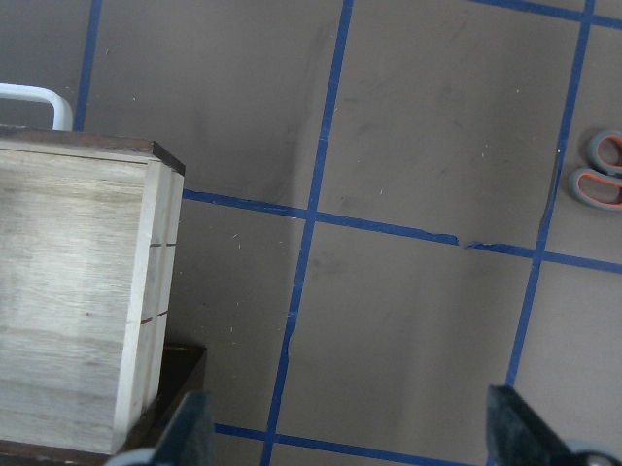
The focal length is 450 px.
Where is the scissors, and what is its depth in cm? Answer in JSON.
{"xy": [607, 174], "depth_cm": 45.3}
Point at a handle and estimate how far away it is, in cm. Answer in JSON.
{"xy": [10, 91], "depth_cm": 31.1}
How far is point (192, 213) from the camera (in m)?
0.458
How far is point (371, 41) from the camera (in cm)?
44.3
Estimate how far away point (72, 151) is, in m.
0.295
